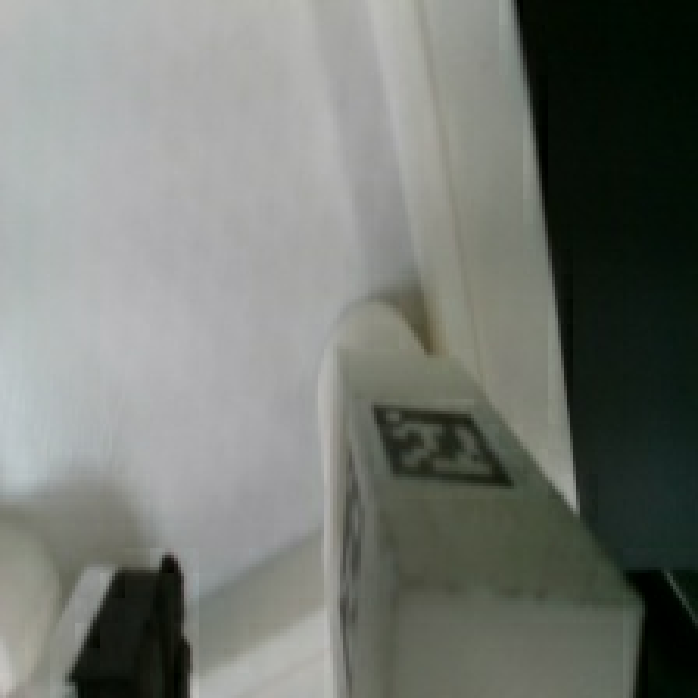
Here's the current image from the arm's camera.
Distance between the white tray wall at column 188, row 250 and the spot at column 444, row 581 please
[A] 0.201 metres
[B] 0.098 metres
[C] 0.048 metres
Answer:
B
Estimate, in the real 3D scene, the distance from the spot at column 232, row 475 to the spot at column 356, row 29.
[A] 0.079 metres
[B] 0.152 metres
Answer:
A
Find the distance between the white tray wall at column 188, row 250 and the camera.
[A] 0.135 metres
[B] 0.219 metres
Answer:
A
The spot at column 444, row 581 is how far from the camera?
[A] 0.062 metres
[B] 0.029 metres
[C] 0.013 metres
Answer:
A
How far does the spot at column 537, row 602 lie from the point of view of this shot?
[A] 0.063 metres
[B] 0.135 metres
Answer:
A
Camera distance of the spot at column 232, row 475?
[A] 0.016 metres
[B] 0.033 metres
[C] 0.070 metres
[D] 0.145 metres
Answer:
D
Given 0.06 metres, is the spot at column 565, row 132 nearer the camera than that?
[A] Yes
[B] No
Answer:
B
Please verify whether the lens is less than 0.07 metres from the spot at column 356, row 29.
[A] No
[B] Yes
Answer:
A
